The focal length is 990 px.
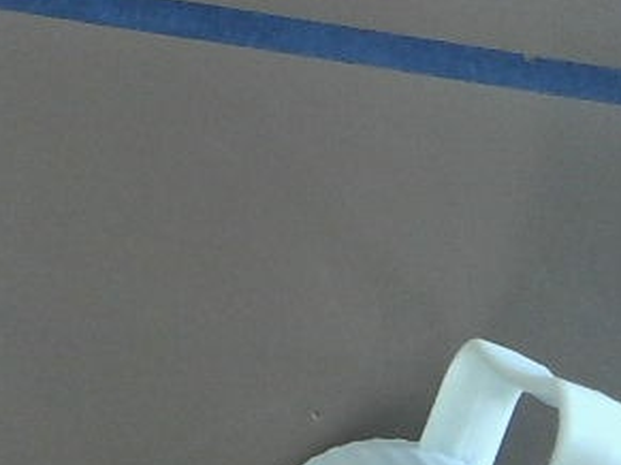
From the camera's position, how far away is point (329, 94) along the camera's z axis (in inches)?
10.28

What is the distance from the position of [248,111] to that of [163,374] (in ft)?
0.232

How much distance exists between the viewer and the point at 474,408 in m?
0.247

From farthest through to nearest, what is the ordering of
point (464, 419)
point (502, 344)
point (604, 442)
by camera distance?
point (502, 344)
point (464, 419)
point (604, 442)

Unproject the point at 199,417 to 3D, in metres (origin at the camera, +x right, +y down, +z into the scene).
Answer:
(-0.028, 0.046, 0.255)

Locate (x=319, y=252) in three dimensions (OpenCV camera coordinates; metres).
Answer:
(0.002, 0.005, 0.260)

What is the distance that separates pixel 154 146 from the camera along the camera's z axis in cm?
25.4

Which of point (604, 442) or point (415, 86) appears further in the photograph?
point (415, 86)

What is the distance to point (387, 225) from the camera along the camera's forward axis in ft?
0.863

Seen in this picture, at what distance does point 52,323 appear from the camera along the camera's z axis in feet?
0.818

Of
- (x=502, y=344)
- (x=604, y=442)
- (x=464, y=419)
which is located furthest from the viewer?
(x=502, y=344)

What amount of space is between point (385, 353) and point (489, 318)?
0.029 m

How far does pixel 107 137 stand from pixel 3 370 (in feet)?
0.208

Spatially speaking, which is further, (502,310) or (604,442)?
(502,310)

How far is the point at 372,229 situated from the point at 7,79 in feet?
0.335

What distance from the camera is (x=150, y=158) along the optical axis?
0.832ft

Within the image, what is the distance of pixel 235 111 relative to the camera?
0.257 metres

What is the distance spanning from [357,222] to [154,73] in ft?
0.216

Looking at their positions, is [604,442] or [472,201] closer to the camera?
[604,442]

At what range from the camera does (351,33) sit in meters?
0.262

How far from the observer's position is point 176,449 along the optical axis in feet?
0.832

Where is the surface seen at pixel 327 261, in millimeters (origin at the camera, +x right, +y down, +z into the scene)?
(4, 7, 260)

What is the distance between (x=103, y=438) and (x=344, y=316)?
0.223 ft
